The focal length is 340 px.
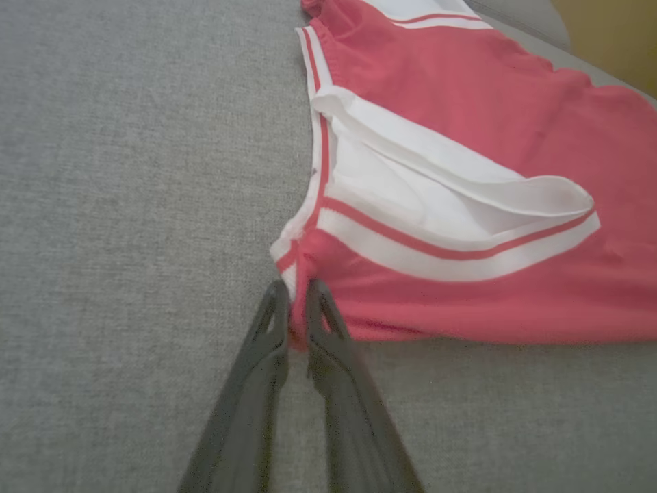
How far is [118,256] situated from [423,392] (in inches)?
4.79

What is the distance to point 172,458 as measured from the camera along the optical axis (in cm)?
9.0

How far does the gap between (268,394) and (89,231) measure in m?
0.086

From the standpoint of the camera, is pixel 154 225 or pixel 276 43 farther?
pixel 276 43

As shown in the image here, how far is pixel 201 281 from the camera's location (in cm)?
11.2

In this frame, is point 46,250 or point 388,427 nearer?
point 388,427

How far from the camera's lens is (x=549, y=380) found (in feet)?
0.511

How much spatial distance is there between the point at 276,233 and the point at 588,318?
15.4cm

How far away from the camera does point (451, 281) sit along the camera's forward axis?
132mm

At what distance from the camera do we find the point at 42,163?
10.8cm

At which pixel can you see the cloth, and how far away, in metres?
[543,137], 0.229 metres

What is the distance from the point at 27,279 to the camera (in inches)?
3.61

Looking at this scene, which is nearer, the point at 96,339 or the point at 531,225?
the point at 96,339

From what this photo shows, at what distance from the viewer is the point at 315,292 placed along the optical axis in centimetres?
9.4

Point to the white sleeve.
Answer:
(406, 205)

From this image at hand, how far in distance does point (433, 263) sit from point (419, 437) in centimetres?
6.4

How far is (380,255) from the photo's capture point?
11.6 cm

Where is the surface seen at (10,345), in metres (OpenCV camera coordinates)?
(-0.091, 0.028, 0.084)

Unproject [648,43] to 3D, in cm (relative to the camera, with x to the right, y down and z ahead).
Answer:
(55.1, -35.0, 60.2)
